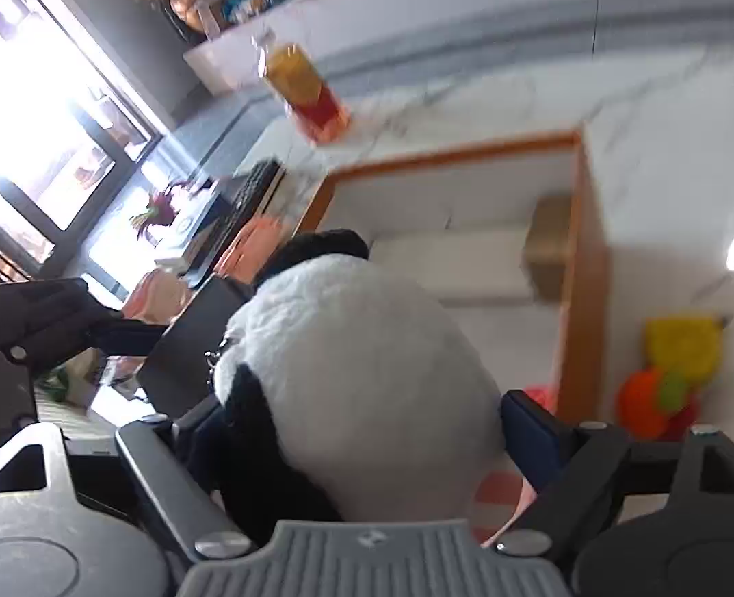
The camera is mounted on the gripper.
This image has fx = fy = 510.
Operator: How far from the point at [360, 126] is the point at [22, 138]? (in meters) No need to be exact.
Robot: 2.31
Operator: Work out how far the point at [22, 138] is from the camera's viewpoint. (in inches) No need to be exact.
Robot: 82
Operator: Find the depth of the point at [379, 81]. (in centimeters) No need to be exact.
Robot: 168
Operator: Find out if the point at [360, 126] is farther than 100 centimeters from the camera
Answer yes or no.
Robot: no
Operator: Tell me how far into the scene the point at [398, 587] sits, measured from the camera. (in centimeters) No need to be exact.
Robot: 5
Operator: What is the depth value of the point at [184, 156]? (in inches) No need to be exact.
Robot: 88
